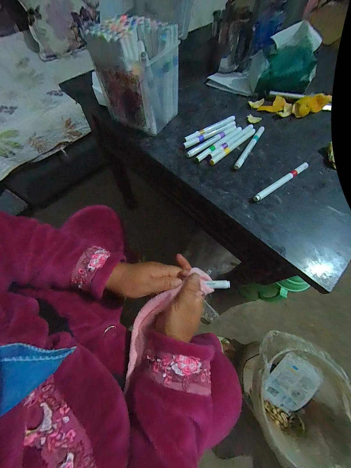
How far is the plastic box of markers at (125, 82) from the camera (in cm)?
33.7
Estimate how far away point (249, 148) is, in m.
0.335
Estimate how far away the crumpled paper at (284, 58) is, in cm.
39.7
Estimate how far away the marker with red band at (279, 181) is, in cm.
30.2
